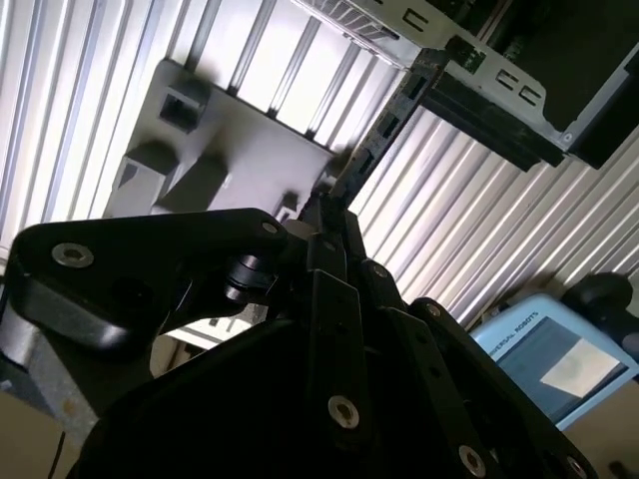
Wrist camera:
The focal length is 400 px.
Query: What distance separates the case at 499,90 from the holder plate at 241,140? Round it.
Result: around 23 cm
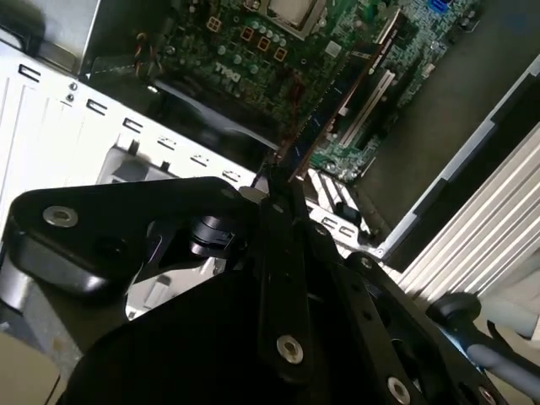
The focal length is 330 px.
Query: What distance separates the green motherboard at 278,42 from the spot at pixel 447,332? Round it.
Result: around 46 cm
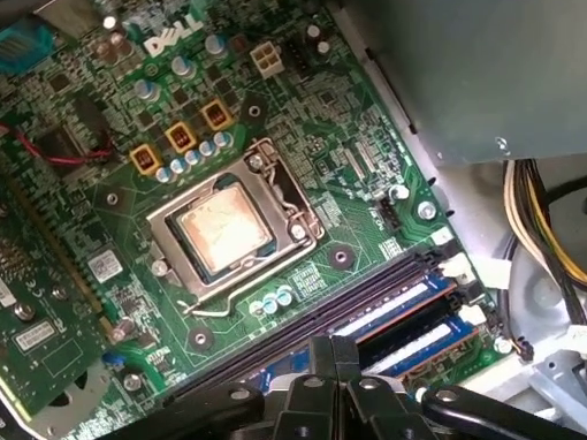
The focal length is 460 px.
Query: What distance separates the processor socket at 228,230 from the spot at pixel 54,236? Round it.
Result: around 8 cm
